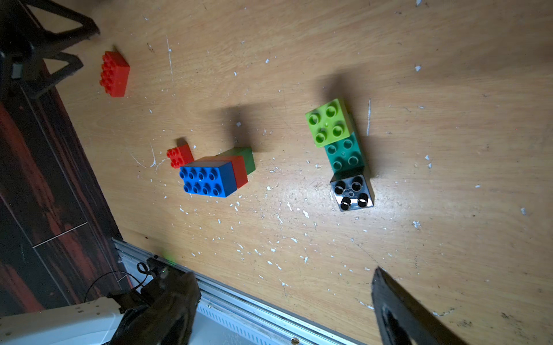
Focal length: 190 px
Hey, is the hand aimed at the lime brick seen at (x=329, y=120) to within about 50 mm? No
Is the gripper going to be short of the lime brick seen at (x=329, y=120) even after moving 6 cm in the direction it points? Yes
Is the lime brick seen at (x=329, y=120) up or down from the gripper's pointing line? Up
